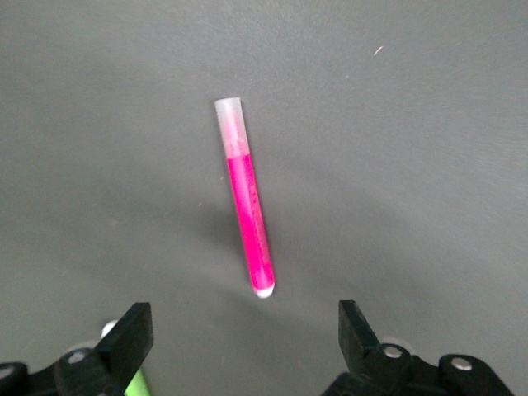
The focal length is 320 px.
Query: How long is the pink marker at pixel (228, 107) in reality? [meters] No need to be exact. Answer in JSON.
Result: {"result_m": 0.14}
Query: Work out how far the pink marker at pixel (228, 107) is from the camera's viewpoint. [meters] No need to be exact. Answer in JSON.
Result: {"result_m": 0.20}
